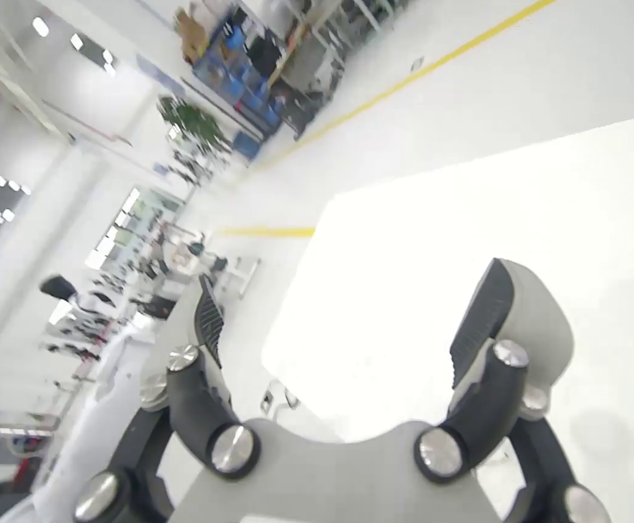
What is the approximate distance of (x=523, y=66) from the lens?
55.63 inches

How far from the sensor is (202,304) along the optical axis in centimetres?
10.9

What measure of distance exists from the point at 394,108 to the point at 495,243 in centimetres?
232.2

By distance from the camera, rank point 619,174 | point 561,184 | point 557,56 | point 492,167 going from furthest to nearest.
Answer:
point 557,56 > point 492,167 > point 561,184 > point 619,174

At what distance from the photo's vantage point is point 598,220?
321mm

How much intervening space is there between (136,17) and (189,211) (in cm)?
332.9

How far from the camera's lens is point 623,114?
94.1cm

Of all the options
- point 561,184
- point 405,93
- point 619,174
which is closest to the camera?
point 619,174

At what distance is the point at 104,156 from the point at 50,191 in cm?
110.9

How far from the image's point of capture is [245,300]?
289.0 centimetres

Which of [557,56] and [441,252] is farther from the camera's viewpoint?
[557,56]

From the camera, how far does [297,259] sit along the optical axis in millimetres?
2395

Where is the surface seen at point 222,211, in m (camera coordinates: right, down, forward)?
(-1.734, -0.936, 5.248)

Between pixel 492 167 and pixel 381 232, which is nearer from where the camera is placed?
pixel 492 167

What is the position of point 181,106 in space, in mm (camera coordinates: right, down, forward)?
(-2337, -2718, 4949)

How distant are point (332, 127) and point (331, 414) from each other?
3271 millimetres

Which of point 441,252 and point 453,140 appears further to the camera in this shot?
point 453,140

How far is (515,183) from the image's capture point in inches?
16.92

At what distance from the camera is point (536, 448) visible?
2.65 inches

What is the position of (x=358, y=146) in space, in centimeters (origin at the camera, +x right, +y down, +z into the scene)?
(40.2, -108.6, 252.1)

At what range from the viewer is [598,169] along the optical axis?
13.49 inches

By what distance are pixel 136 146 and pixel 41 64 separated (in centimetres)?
179.9

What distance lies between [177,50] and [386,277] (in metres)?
5.68
